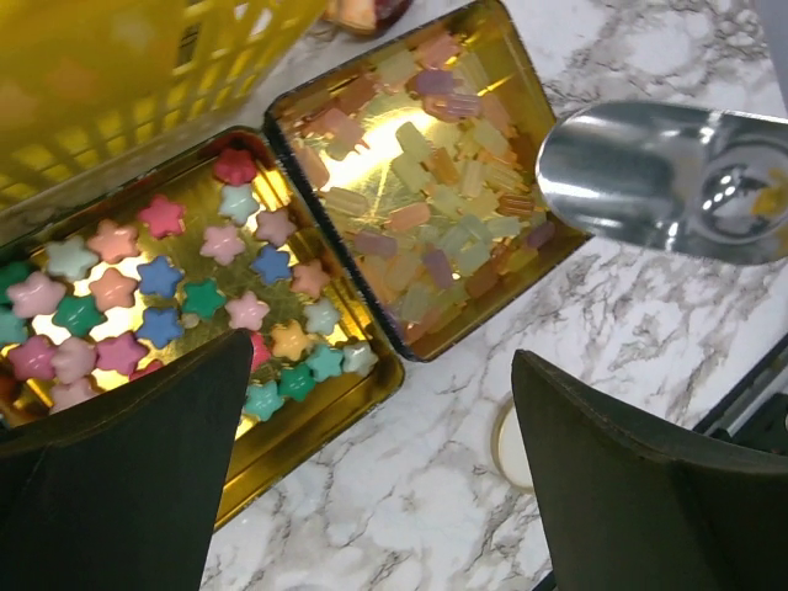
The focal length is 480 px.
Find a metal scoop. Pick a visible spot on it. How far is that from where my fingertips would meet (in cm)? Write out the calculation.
Where the fingertips would meet: pixel (376, 362), depth ~ 14.9 cm
Metal scoop: pixel (653, 175), depth ~ 19.6 cm
Forward = object depth - fingertip depth = 19.6 - 14.9 = 4.7 cm
Right of the fingertips ~ 11.1 cm
Down from the fingertips ~ -7.0 cm
Straight-line distance = sqrt(forward**2 + right**2 + down**2) = sqrt(4.7**2 + 11.1**2 + (-7.0)**2) = 13.9 cm
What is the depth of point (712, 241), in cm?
20.0
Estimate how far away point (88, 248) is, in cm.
25.1
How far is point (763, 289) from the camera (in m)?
0.494
